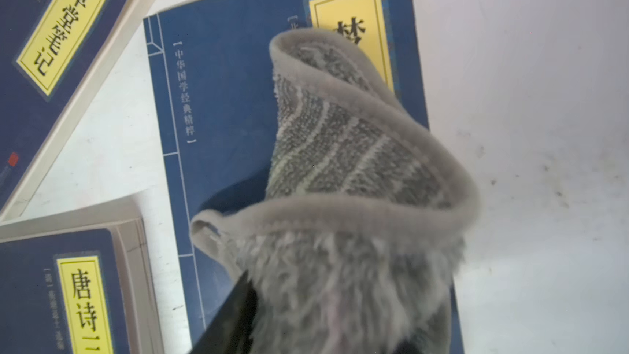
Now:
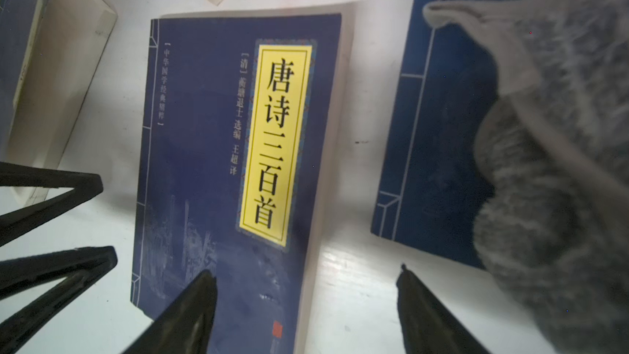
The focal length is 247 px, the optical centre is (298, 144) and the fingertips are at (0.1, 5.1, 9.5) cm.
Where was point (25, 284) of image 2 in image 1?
out of view
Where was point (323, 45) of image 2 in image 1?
[105, 254]
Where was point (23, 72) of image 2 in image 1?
out of view
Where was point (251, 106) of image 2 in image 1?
[65, 315]
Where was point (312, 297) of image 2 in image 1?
out of view
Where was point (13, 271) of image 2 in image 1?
out of view
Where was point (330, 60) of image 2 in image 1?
[115, 264]
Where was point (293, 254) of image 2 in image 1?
out of view
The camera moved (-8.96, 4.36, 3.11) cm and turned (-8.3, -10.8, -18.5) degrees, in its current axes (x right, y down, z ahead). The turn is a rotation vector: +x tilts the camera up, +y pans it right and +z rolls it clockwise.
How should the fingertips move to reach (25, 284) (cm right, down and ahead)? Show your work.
Same point in image 1: out of view, so can't triangulate
Depth ≈ 10.6 cm
Right of the camera ≈ -11.8 cm
Down from the camera ≈ 5.6 cm
Offset = (right, down, depth) - fingertips = (-11.8, 5.6, 10.6) - (0.1, 5.1, 9.5) = (-11.9, 0.5, 1.1) cm
Would closing now pinch that exact spot? no
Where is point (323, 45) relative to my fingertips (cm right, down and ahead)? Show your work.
Same point in image 1: (105, 254)
Lens distortion: small
Corrected for the turn = (105, 254) rotated by (8.3, 10.8, 18.5) degrees = (160, 155)
Shift in x = 160 - 323 = -163 px
Pixels from centre = 160 - 298 = -138 px
Depth = (focal length * move right - pixels from centre * move ahead) / shift = (247 * (-8.96) - (-138) * 3.11) / (-163) = (-2213.12 - (-429.18)) / (-163) = -1783.94 / (-163) = 10.9 cm
Right of the camera ≈ 1.1 cm
Down from the camera ≈ -4.0 cm
Offset = (right, down, depth) - fingertips = (1.1, -4.0, 10.9) - (0.1, 5.1, 9.5) = (1.0, -9.1, 1.4) cm
Would closing now pinch that exact spot? no
